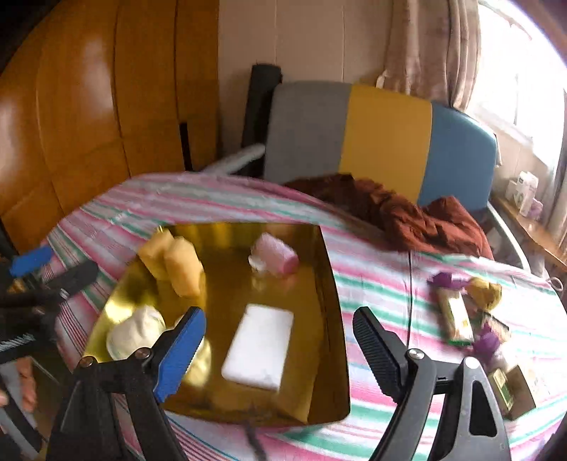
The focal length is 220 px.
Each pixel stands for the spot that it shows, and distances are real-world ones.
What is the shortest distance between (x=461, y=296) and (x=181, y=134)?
4.505 feet

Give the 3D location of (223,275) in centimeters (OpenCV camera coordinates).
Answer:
(-8.4, 4.2, 32.3)

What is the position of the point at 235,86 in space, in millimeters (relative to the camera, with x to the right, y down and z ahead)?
(-284, -1054, 1116)

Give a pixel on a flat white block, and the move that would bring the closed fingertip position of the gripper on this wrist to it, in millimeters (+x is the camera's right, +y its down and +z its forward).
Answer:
(260, 346), offset (-20, 66, 82)

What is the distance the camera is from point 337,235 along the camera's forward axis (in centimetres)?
40.3

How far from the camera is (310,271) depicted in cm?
32.9

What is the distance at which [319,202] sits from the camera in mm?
481

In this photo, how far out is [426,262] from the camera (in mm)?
349

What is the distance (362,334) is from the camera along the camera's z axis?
99 millimetres

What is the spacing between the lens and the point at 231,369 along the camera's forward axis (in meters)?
0.187

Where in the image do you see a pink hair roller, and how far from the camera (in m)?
[274, 257], 0.309 m

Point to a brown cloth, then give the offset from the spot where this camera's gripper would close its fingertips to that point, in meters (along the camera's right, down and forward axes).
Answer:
(407, 213), offset (0.251, -0.105, 0.242)

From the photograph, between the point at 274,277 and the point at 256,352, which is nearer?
the point at 256,352

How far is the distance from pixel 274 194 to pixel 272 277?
0.911ft

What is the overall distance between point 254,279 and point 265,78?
3.674 feet

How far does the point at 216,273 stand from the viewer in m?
0.327

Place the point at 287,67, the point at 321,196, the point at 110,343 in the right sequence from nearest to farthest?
the point at 110,343
the point at 321,196
the point at 287,67

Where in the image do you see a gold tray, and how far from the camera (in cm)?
(230, 284), 31.1 cm

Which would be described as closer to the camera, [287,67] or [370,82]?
[370,82]

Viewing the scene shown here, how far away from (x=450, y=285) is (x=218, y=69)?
1.640 m

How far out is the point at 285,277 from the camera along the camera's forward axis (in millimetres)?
321
